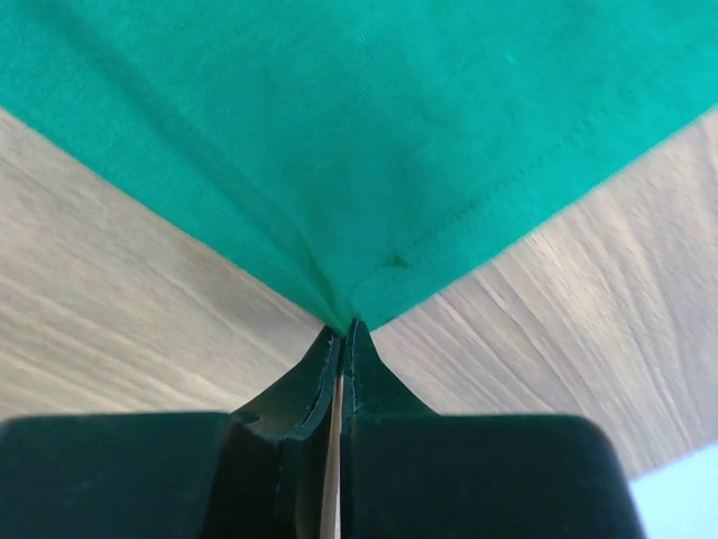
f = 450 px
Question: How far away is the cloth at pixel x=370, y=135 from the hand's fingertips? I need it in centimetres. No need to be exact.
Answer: 6 centimetres

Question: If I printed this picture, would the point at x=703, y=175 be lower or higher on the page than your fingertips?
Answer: higher

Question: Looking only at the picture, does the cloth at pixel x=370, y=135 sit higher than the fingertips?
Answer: yes

